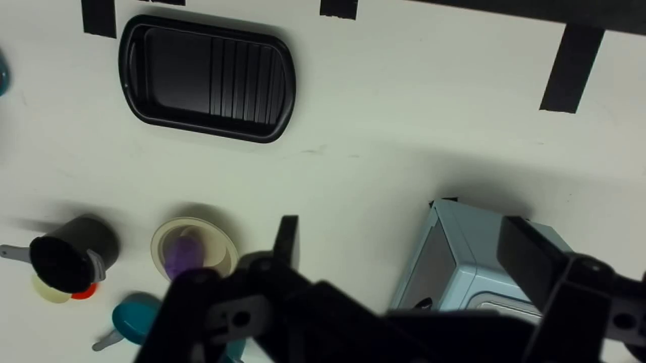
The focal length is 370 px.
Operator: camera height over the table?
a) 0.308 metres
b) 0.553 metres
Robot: b) 0.553 metres
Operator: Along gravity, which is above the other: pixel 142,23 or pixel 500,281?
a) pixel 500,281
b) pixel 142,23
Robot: a) pixel 500,281
